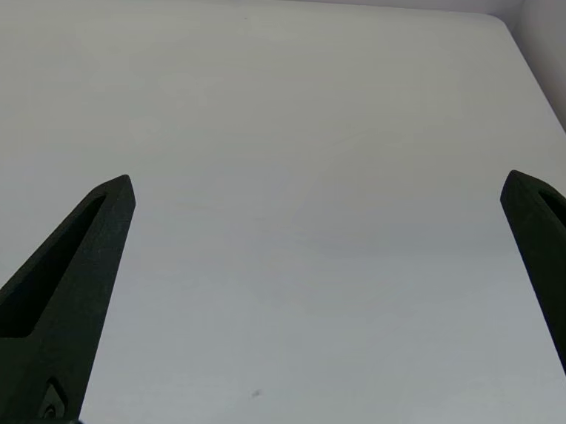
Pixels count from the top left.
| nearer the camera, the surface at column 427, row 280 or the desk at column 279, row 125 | the surface at column 427, row 280 |
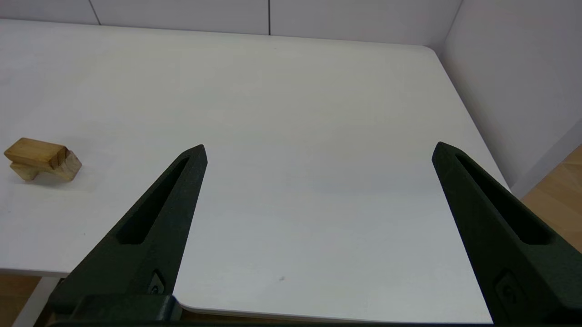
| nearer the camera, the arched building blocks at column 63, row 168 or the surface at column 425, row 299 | the surface at column 425, row 299 |
